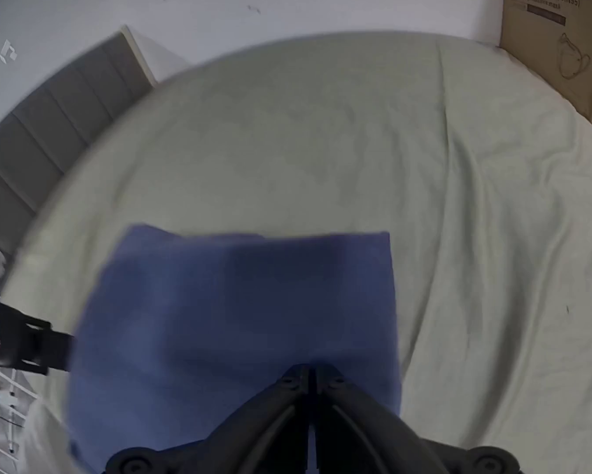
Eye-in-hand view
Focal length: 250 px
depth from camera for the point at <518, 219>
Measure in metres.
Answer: 0.156 metres
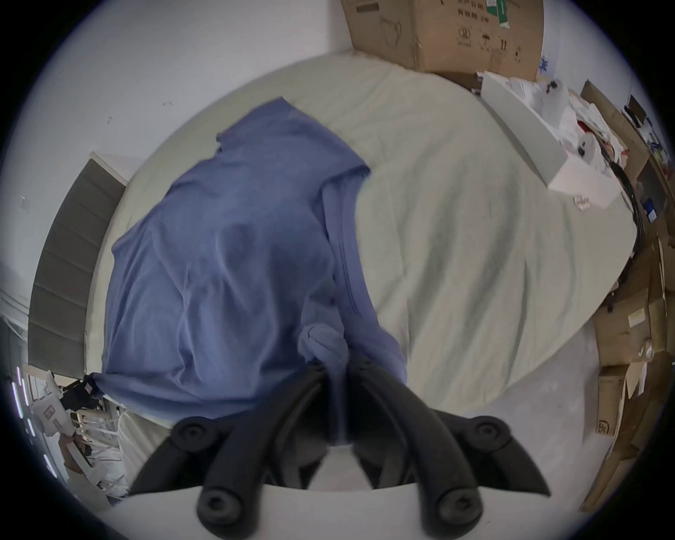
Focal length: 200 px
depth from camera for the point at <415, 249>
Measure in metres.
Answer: 0.168 metres
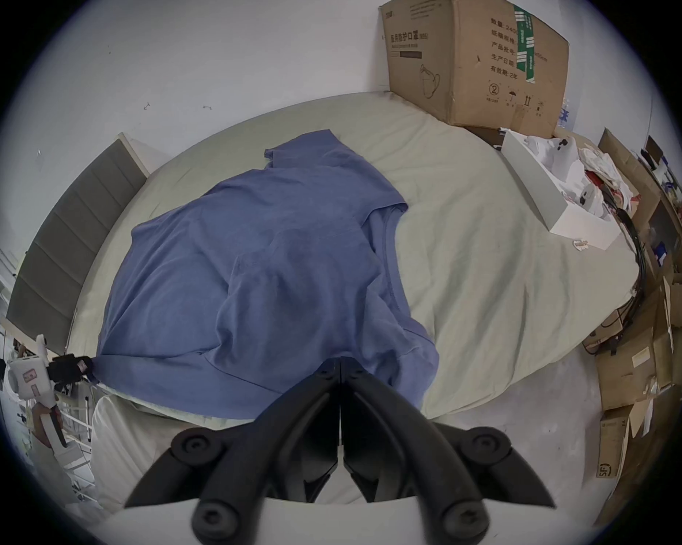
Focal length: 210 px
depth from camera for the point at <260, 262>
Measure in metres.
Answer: 0.231 metres
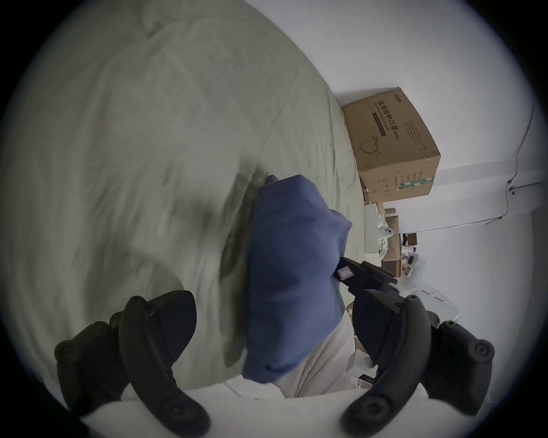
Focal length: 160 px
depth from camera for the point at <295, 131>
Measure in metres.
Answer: 0.269 metres
